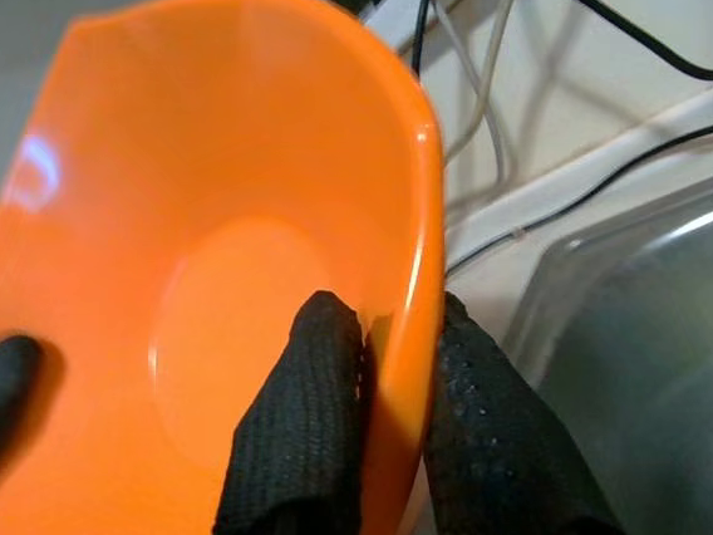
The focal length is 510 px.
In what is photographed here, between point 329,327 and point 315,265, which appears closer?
point 329,327

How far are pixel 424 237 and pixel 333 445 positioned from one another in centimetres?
3.7

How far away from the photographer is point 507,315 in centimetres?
36.3

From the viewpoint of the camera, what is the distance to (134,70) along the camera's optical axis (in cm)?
17.3

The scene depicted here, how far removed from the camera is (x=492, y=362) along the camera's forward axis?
0.234 feet

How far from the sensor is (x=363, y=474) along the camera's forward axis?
7.3cm

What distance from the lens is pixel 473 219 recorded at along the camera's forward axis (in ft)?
1.690

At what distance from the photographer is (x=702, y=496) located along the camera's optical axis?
11.80 inches

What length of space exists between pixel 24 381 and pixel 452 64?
1.320 ft

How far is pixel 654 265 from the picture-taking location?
1.029 feet

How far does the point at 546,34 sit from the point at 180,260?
1.141ft

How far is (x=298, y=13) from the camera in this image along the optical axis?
114 millimetres

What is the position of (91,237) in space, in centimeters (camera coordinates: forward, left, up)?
(20.1, 10.9, 1.2)

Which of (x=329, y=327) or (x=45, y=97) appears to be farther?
(x=45, y=97)

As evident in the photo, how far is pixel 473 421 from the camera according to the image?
0.212ft

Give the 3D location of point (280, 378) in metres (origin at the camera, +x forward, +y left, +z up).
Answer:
(0.068, 0.010, -0.015)

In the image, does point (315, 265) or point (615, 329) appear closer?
point (315, 265)

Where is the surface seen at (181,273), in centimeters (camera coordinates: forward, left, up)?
(19.7, 7.0, -0.2)

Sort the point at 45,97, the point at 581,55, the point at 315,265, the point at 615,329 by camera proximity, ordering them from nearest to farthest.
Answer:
1. the point at 315,265
2. the point at 45,97
3. the point at 615,329
4. the point at 581,55

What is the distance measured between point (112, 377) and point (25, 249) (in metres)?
0.063

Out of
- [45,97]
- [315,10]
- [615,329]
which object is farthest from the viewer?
[615,329]

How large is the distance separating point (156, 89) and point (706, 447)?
36.4 centimetres

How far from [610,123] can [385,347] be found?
0.411 meters
